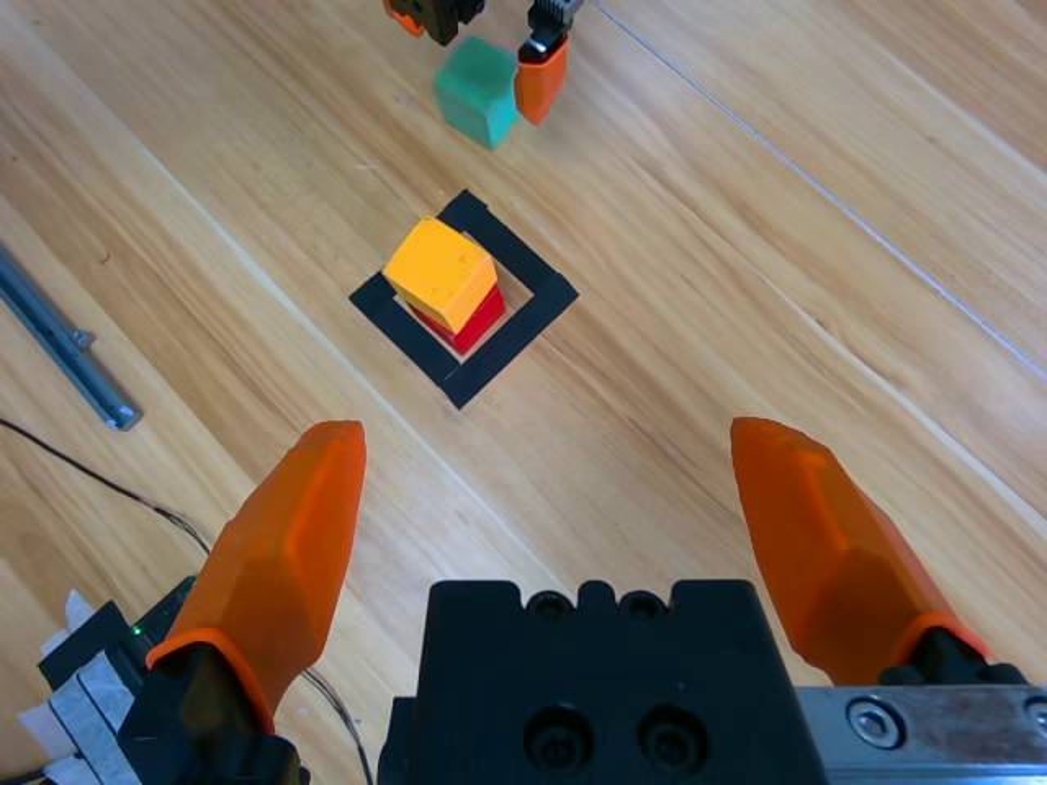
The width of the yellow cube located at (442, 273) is 4.8 cm.
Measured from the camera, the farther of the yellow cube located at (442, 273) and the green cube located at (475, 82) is the green cube.
